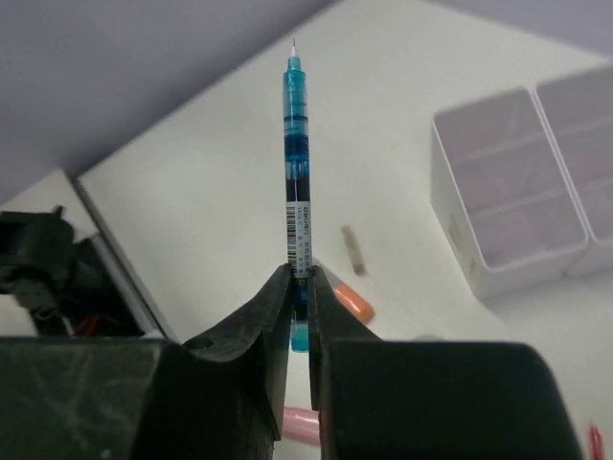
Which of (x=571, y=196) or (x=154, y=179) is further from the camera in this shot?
(x=154, y=179)

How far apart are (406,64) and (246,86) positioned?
0.924 ft

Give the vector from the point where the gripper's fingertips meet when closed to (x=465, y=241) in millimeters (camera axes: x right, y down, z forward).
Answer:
(151, -6, 212)

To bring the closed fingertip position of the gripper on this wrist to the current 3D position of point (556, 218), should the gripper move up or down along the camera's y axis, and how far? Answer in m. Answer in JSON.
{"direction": "up", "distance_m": 0.026}

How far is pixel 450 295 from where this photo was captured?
0.396 m

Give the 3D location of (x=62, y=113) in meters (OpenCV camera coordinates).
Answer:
(-0.415, -0.187, 0.612)

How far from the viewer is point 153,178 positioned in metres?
0.599

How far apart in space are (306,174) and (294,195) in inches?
0.41

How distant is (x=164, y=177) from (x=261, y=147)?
162mm

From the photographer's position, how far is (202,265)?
1.601 ft

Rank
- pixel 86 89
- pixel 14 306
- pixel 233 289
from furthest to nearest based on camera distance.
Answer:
pixel 86 89 → pixel 14 306 → pixel 233 289

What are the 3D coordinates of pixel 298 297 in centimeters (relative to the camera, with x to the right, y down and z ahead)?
(-0.6, 2.5, 13.3)

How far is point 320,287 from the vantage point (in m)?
0.117

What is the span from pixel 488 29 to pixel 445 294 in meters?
0.482

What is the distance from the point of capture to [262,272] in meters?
0.462

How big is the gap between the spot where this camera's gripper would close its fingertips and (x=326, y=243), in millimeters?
317

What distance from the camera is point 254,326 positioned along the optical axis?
0.284 ft

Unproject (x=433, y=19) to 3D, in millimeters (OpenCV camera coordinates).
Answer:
(212, -371, 667)

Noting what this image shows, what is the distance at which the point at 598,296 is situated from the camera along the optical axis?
364 millimetres

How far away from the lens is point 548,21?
1.844 feet

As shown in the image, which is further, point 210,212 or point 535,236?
point 210,212

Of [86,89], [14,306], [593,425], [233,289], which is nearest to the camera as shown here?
[593,425]

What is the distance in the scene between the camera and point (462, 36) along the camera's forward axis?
0.623 meters

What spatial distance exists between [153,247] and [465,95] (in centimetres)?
49.9

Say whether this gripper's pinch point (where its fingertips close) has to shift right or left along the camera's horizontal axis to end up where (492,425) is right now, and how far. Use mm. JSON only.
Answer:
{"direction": "right", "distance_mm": 20}

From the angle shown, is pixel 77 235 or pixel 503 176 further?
pixel 77 235

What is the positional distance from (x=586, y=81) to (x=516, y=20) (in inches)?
12.83
